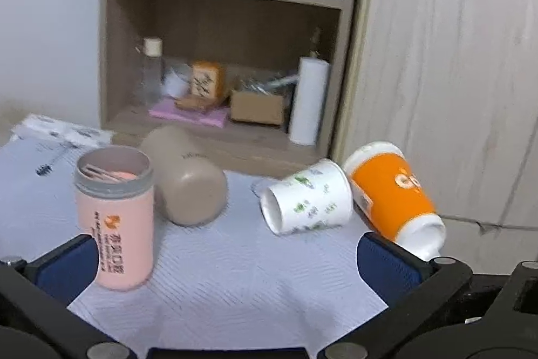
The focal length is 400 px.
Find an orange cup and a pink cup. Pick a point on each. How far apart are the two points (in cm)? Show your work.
Orange cup: pixel (388, 192), depth ≈ 41.1 cm
Pink cup: pixel (115, 211), depth ≈ 27.8 cm
Difference across the image ≈ 25.4 cm
Depth difference = 41.1 − 27.8 = 13.3 cm
Distance = √(difference across the image² + depth difference²) = √(25.4² + 13.3²) = 28.7 cm
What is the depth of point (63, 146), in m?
0.55
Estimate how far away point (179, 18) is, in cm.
100.5
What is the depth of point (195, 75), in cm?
97.1
